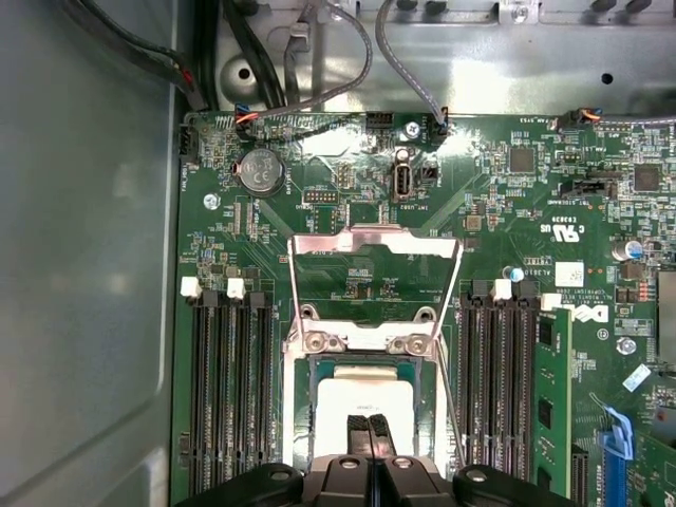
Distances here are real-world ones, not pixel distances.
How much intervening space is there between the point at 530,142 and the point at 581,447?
144 mm

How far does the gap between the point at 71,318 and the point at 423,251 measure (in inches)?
4.55

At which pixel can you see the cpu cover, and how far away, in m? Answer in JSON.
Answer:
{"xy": [375, 241], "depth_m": 0.143}

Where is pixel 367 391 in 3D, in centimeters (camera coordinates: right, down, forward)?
(1.3, 5.9, 18.6)

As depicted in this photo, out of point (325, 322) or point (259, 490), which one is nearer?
point (259, 490)

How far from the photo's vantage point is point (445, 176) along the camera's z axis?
19.7 centimetres

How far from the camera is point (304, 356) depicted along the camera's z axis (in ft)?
0.637

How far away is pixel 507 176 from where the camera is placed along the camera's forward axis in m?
0.196

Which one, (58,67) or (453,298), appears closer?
(58,67)

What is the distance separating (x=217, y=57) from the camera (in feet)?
0.715

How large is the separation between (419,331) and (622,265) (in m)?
0.099

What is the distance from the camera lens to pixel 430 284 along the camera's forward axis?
0.195 metres

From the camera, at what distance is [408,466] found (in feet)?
0.352

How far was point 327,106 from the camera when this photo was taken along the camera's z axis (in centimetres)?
21.0

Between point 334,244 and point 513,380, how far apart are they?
11.0cm

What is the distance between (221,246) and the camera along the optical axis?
0.198 meters

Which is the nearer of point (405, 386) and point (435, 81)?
point (405, 386)

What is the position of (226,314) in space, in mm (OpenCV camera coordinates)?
(-51, 25, 192)
